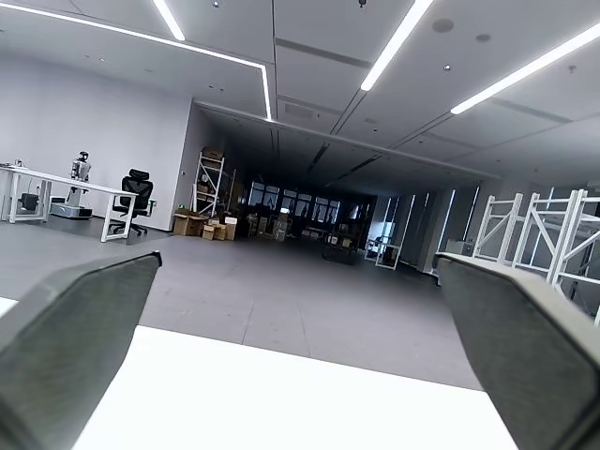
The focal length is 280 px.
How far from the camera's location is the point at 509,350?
0.062 meters

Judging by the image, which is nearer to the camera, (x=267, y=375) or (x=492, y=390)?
(x=492, y=390)

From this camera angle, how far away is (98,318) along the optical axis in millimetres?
65

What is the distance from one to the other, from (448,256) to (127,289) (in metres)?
0.096

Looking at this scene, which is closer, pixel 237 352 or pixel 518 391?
pixel 518 391

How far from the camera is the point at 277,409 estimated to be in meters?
0.339

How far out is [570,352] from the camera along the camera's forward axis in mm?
48

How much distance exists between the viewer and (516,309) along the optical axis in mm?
60

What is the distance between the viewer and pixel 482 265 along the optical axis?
0.073 m

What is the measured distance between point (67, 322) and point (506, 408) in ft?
0.311

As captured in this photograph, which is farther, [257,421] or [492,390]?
[257,421]

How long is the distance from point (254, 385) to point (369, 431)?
0.491 feet

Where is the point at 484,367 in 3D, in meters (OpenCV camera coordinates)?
(0.047, 0.032, 0.072)

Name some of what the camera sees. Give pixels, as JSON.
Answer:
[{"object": "office chair", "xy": [137, 188]}]

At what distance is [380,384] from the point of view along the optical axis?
1.426 ft

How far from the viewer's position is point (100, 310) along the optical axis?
6.6cm

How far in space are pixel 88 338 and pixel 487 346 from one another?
3.64 inches

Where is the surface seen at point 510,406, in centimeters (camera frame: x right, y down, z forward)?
(4.6, 3.6, 6.2)
